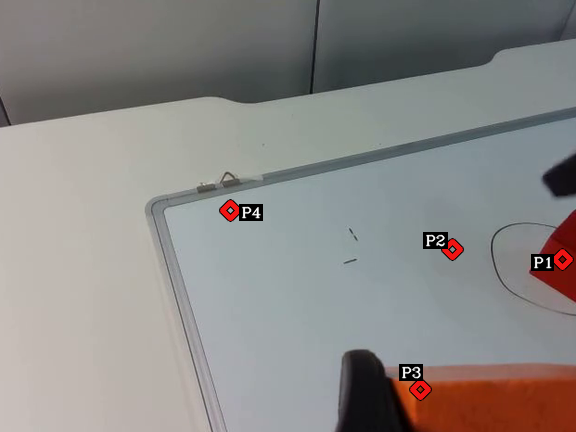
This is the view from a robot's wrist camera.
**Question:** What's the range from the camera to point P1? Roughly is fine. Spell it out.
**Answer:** Forty-nine centimetres

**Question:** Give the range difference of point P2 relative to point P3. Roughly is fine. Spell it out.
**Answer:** Forty-four centimetres

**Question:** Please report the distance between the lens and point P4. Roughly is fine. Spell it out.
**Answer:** Fifty-seven centimetres

